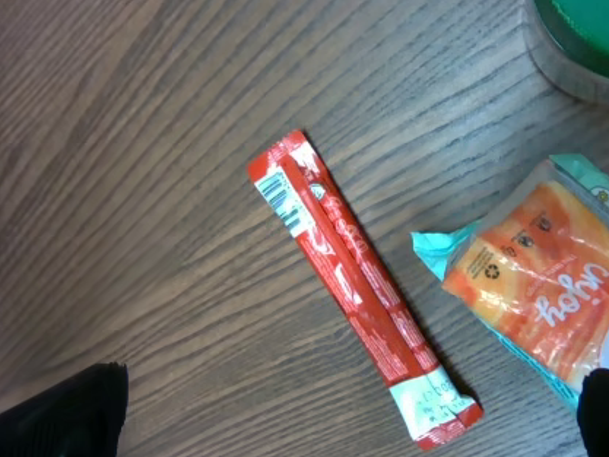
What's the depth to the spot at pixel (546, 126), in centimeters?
18.1 centimeters.

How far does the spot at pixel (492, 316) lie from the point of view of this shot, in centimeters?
15.1 centimeters.

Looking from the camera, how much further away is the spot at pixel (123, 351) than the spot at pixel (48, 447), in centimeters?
21.6 centimeters.

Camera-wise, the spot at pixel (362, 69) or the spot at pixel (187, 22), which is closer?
The spot at pixel (362, 69).

